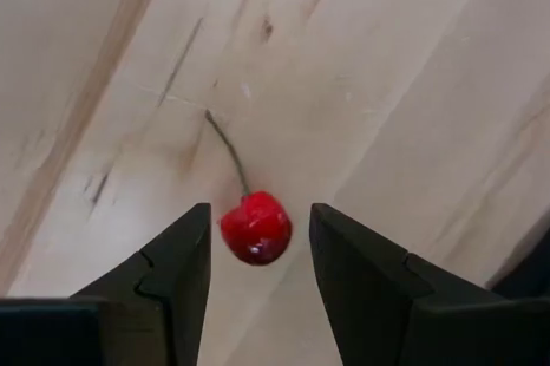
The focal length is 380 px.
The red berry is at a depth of 11.6 cm.
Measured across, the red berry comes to 2.0 cm.
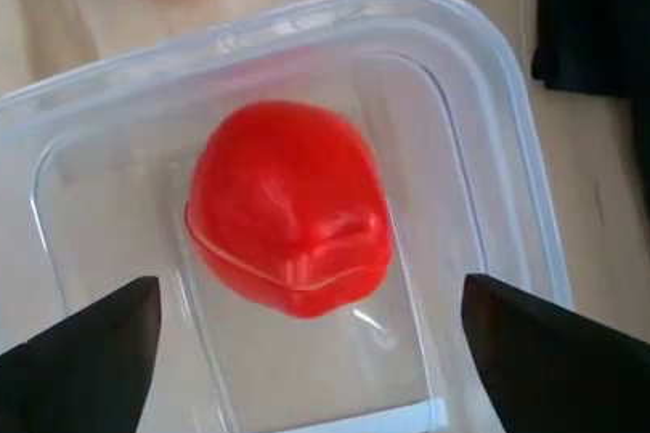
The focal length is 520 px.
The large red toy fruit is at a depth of 12.8 cm.
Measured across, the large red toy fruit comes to 5.2 cm.
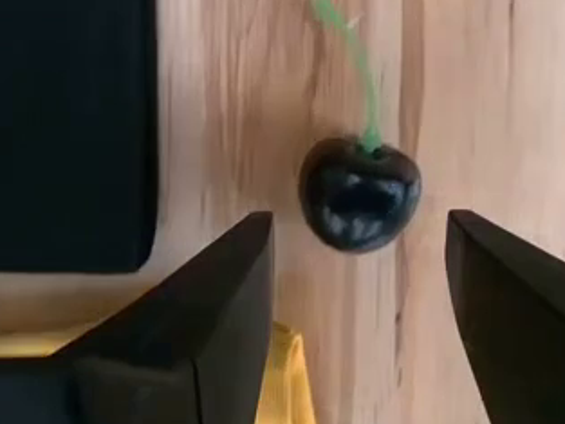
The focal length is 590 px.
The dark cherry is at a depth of 11.9 cm.
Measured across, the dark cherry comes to 2.4 cm.
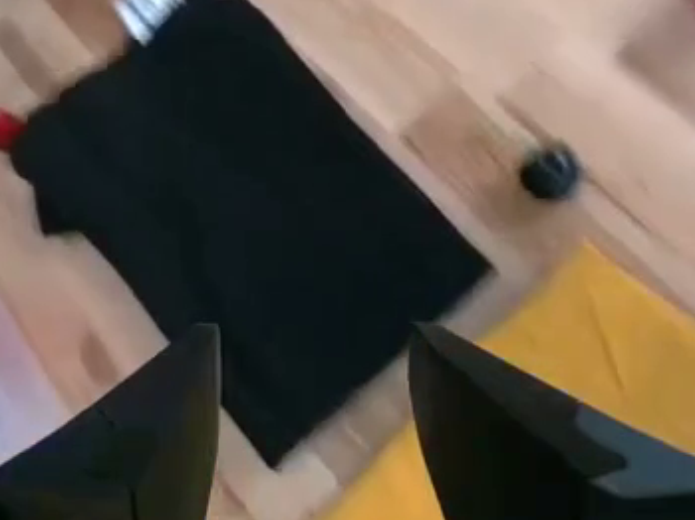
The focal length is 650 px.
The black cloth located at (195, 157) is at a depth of 33.2 cm.
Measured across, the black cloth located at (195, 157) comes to 14.0 cm.
